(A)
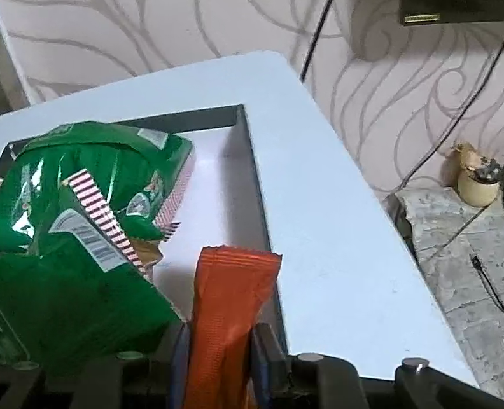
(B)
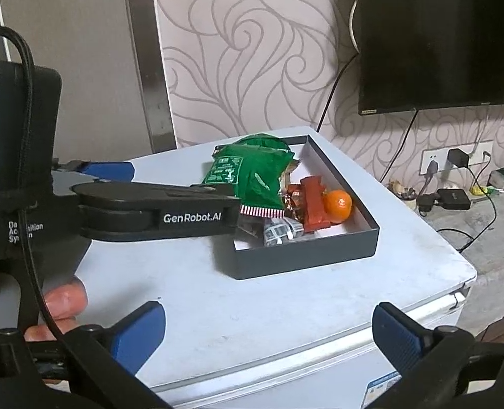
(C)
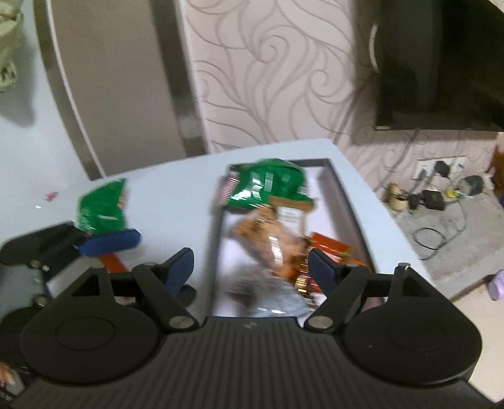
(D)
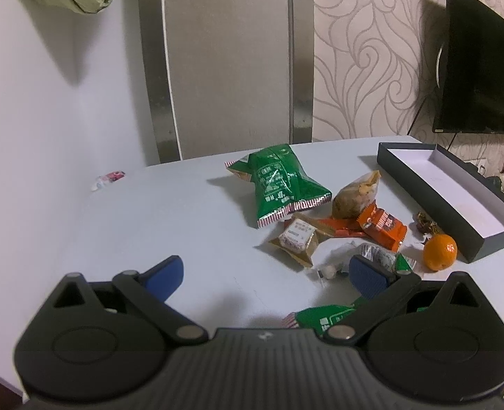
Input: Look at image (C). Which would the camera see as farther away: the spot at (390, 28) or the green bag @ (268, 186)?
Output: the spot at (390, 28)
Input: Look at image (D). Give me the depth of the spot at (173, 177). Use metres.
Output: 0.458 m
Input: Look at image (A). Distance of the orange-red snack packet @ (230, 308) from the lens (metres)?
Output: 0.147 m
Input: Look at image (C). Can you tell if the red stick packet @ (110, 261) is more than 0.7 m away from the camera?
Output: no
